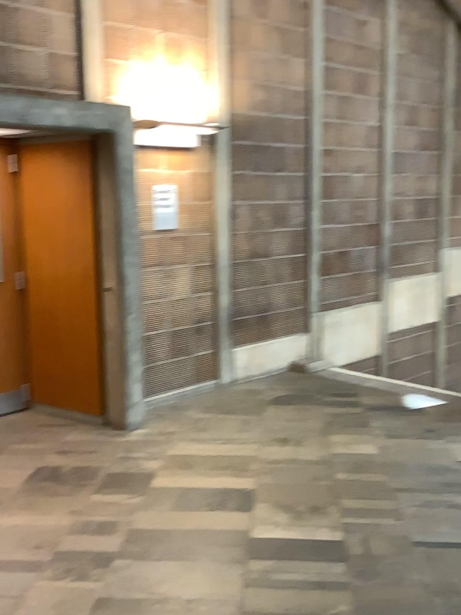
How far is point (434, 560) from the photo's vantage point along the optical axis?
3.21 m

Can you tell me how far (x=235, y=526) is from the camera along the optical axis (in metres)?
3.56

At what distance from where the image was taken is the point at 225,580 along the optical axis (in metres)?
3.07

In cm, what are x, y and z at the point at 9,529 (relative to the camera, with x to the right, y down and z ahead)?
(-109, 110, 357)

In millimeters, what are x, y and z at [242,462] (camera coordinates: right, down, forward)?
(71, 940, 4382)

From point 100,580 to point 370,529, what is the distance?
4.27 feet

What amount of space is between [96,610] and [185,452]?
68.8 inches

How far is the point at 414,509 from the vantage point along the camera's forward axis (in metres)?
3.71

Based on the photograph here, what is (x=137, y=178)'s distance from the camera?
16.2 ft

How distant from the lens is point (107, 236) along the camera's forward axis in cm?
492

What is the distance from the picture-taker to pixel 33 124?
169 inches

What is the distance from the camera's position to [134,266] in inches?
195

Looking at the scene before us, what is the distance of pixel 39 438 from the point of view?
4.89m

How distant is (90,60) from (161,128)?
2.16 feet

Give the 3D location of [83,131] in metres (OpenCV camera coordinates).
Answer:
(-0.96, -1.15, 4.64)
